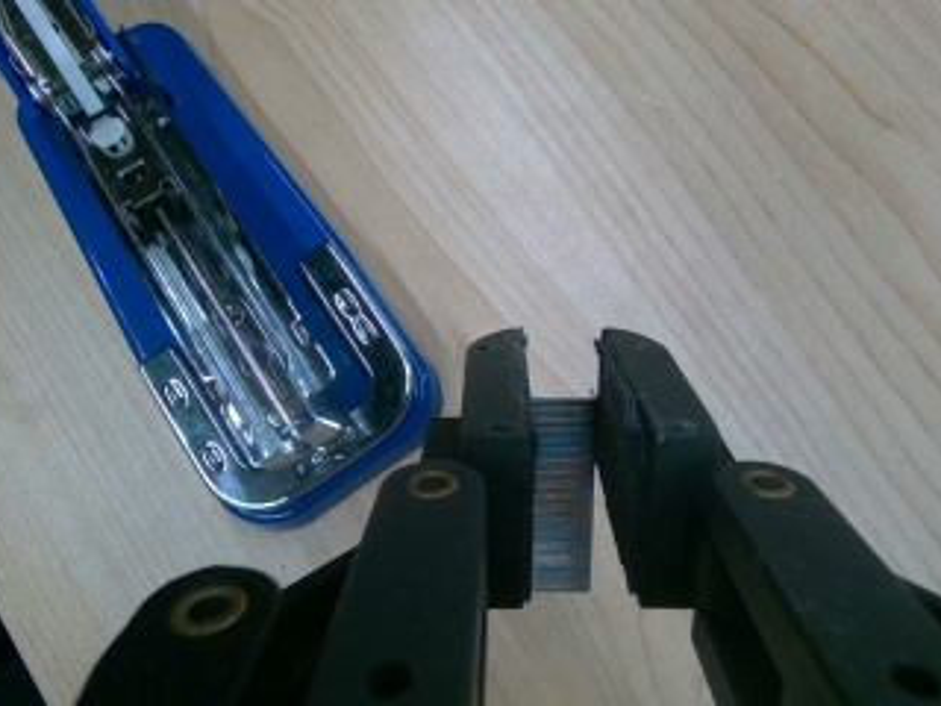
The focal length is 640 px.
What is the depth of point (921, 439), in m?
0.156
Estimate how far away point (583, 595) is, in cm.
15.1
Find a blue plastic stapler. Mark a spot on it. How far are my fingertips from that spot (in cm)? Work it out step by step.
Where the fingertips would meet: at (561, 389), depth ≈ 11.2 cm
Blue plastic stapler: at (283, 369), depth ≈ 14.0 cm
Forward = object depth - fingertip depth = 14.0 - 11.2 = 2.8 cm
Right of the fingertips ≈ -5.9 cm
Down from the fingertips ≈ -0.3 cm
Distance = sqrt(forward^2 + right^2 + down^2) = sqrt(2.8^2 + (-5.9)^2 + (-0.3)^2) = 6.5 cm
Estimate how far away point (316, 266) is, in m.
0.150
